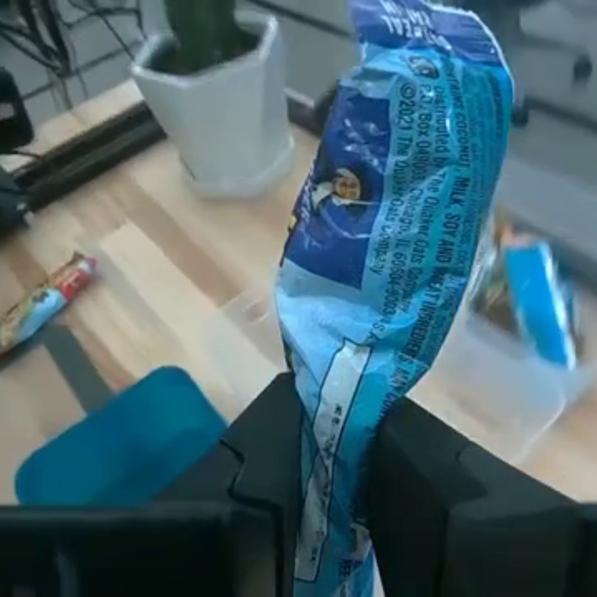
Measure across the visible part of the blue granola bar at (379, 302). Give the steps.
Actual size: about 3.0 cm
Edges: (277, 274), (453, 323)
Size in pixels = sqrt((453 - 277)^2 + (323 - 274)^2) = 183 px
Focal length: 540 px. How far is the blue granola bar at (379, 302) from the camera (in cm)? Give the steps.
Distance = focal length * actual size / size in pixels = 540 * 3.0 / 183 = 8.9 cm
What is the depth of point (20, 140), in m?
0.43
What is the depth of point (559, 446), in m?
0.36
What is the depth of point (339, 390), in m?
0.08
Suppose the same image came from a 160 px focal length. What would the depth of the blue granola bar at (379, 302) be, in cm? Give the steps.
Distance = focal length * actual size / size in pixels = 160 * 3.0 / 183 = 2.6 cm
